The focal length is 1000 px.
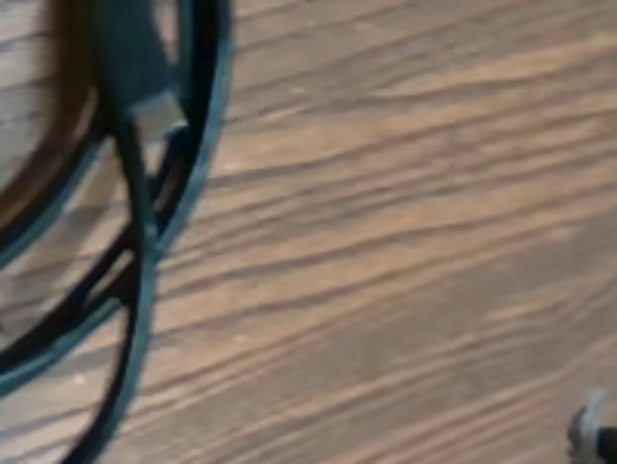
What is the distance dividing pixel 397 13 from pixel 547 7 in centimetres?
5.7

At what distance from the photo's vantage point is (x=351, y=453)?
26.0 cm

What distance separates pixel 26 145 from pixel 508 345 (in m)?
0.155

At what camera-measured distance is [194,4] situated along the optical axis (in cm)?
19.1

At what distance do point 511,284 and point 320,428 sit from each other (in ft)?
0.236

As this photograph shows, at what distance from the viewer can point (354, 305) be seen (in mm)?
253

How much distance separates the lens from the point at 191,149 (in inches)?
7.52

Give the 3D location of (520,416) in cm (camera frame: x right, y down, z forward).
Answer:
(5.8, 5.0, 29.8)

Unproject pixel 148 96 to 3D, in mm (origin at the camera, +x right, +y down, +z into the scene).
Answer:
(-29, -24, 176)

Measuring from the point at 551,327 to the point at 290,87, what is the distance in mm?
117

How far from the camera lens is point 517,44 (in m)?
0.278

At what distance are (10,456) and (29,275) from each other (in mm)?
37

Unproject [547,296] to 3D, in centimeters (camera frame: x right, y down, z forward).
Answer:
(6.6, 1.7, 29.9)

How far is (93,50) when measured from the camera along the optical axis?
0.183m

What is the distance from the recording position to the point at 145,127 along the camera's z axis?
0.182m

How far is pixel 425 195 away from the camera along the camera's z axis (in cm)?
26.3

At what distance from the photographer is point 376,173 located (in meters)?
0.252

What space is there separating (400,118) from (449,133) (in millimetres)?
18
